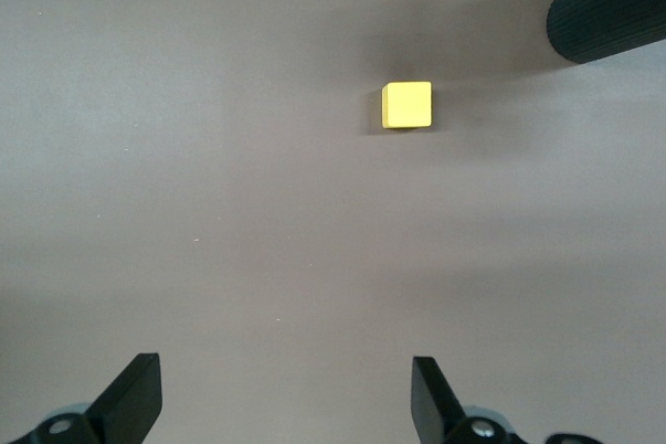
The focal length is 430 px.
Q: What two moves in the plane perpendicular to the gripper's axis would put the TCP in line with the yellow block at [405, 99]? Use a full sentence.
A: It's 0.112 m right and 0.148 m up in the gripper's frame.
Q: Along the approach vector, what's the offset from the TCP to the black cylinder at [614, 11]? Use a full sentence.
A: The along-axis distance from the fingertips to the black cylinder at [614, 11] works out to 0.257 m.
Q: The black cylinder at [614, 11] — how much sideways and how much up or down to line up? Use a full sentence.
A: In the plane normal to the approach direction, the tool must move to align with the black cylinder at [614, 11] by 0.291 m right and 0.219 m up.
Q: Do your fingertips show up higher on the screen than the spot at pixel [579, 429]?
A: Yes.
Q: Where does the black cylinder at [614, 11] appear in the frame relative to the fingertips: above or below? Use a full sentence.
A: In the frame, the black cylinder at [614, 11] is above the fingertips.
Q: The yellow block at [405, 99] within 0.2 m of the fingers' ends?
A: no
